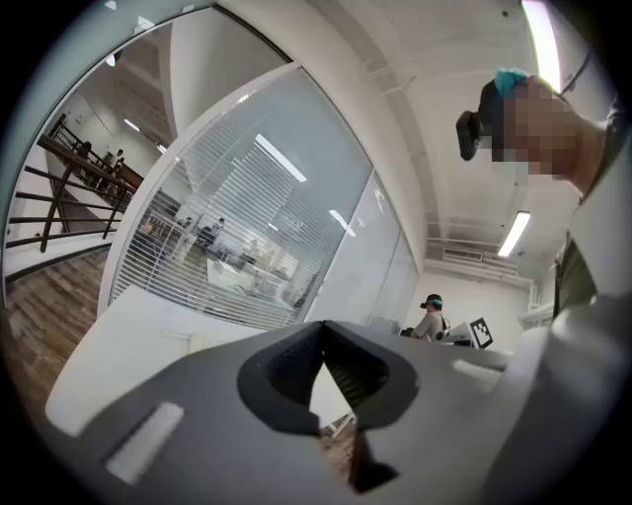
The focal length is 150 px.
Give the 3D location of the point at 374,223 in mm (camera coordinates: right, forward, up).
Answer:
(579, 1432, 286)

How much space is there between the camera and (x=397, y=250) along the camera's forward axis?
1.928 m

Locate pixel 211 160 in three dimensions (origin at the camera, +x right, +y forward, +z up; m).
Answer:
(-0.475, 0.527, 0.414)

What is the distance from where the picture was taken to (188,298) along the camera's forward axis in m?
0.536

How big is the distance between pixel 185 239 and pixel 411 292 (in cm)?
367.9

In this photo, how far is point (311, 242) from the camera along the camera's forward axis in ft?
3.189

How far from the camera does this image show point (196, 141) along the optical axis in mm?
453

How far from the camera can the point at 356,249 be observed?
1.285 meters

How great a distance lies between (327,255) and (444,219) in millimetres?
2877

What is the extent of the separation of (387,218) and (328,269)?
3.416ft

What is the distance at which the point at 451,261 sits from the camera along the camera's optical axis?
2.738m

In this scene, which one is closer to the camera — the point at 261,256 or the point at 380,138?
the point at 261,256

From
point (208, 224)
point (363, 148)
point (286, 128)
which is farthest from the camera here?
point (363, 148)

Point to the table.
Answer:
(118, 345)

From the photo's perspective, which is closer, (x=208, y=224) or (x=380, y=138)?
(x=208, y=224)

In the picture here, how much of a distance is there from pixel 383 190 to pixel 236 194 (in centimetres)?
145.4

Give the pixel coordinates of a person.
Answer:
(433, 319)

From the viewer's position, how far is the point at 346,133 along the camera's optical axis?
1.033m

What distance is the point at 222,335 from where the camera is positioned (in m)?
0.546
